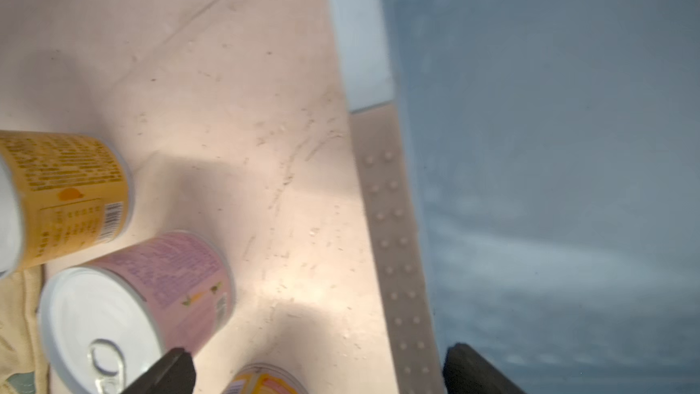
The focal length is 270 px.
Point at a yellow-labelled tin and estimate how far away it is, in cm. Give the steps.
Pixel: (34, 196)
Opposite edges: (33, 132), (33, 265)
Apparent span = 265 - 132 = 133 px
Actual span ≈ 7.0 cm
Depth = focal length × actual span / apparent span = 270 × 7.0 / 133 = 14.2 cm
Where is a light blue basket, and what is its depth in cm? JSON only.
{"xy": [542, 72], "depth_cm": 11.9}
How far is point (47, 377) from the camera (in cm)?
24.9
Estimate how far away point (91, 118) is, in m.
0.186
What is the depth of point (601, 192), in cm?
12.1
